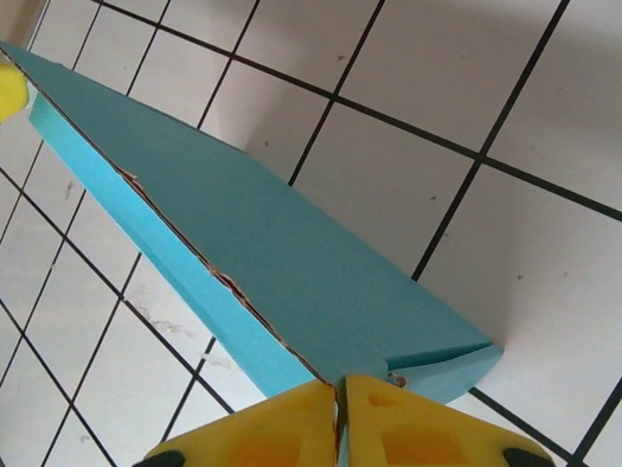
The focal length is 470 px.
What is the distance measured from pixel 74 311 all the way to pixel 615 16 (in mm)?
421

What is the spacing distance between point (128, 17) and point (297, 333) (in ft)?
1.34

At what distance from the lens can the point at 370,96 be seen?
0.27 meters

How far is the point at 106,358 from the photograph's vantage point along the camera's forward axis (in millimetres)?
366

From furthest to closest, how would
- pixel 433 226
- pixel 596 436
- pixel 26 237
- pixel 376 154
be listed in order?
pixel 26 237 > pixel 376 154 > pixel 433 226 > pixel 596 436

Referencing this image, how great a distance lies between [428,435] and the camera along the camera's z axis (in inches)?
2.75

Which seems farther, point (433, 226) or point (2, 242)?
point (2, 242)

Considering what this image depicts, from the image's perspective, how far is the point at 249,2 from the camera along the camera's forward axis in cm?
33.6

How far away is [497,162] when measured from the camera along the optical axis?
0.23 m

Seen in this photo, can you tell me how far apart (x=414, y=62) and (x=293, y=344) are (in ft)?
0.67

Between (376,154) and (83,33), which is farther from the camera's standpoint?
(83,33)

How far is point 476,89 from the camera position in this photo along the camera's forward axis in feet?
0.77

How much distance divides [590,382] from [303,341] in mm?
151

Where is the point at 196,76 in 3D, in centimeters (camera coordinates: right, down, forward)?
(-8.7, -11.9, 35.7)

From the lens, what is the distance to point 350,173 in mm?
270

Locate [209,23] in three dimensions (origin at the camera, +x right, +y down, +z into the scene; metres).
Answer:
(-0.077, -0.160, 0.357)

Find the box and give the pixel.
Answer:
[273,249]

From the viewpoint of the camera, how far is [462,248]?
0.750ft
